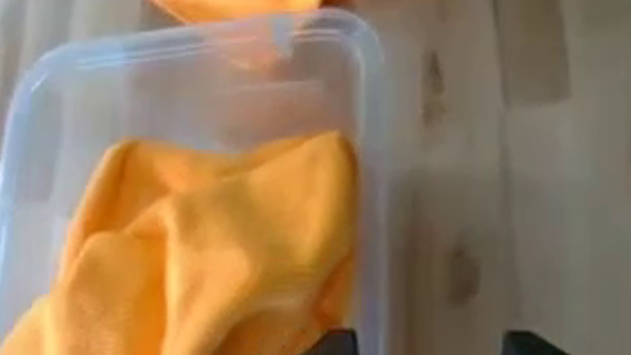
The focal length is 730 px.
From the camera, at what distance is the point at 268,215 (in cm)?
28.8

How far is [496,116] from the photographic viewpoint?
17.17 inches

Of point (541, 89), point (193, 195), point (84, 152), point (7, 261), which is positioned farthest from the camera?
point (541, 89)

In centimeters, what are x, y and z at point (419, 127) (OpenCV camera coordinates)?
(6.4, -3.0, 45.1)

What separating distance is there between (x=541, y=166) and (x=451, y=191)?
0.05m

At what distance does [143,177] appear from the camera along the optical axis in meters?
0.37

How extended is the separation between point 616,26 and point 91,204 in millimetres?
310

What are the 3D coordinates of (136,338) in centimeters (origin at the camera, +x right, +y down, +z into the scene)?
(-6.9, 6.2, 28.4)

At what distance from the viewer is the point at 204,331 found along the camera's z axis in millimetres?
262

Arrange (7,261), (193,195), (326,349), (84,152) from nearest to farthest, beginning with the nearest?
(326,349) → (193,195) → (7,261) → (84,152)

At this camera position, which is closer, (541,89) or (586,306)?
(586,306)

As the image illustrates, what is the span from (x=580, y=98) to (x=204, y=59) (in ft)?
0.72

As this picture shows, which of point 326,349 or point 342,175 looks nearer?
point 326,349

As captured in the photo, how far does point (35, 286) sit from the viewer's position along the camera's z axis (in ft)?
1.11

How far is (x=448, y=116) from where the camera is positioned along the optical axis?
1.466ft

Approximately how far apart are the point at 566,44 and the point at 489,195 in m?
0.10

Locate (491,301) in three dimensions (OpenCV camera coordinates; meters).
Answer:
(0.099, 0.070, 0.402)

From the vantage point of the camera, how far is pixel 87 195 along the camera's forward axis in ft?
1.19

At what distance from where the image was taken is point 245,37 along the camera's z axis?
33.4cm

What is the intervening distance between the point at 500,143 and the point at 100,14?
0.32 meters

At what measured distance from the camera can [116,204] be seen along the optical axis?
0.36 meters

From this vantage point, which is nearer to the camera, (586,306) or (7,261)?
(7,261)

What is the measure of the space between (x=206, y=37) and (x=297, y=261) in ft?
0.41
